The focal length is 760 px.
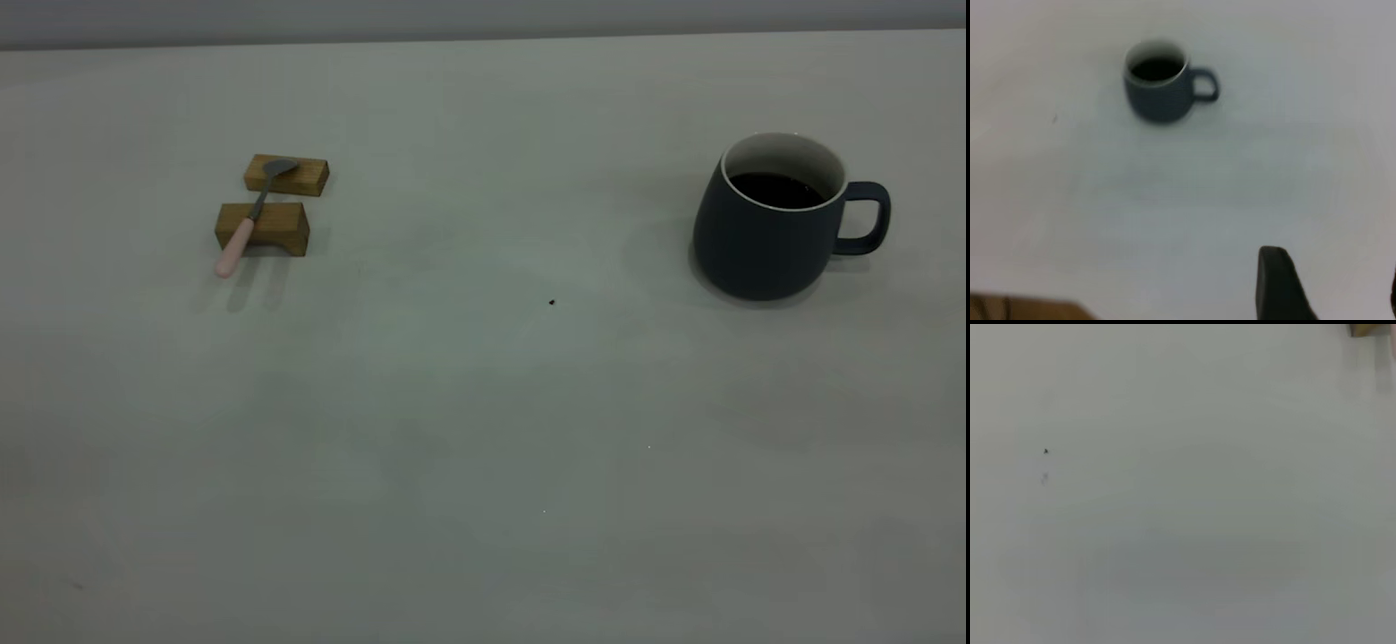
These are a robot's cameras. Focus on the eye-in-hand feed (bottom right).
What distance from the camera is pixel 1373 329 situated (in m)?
0.596

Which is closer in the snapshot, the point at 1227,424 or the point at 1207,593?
the point at 1207,593

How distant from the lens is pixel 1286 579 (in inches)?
19.72

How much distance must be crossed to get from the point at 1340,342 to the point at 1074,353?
0.205 m

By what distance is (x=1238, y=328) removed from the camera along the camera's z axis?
1.982 ft

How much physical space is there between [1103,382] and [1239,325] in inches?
4.56

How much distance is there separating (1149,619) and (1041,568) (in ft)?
0.267

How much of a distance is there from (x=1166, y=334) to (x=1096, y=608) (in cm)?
22.8

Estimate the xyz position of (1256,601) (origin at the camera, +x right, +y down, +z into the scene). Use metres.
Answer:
(0.048, 0.077, 0.495)

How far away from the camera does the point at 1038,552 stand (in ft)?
1.706

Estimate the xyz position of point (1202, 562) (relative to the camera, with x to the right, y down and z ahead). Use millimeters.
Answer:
(13, 52, 510)

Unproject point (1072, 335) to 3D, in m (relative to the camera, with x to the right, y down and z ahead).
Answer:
(-0.085, -0.114, 0.608)

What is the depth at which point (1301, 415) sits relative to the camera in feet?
1.845

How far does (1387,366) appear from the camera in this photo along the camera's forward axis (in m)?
0.579

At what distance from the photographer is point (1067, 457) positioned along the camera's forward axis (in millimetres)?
555

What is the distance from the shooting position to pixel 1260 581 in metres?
0.501

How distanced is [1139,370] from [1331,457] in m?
0.160

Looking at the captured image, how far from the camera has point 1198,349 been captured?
59.6 centimetres

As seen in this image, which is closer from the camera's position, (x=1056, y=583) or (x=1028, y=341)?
(x=1056, y=583)

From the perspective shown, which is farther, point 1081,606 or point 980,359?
point 980,359
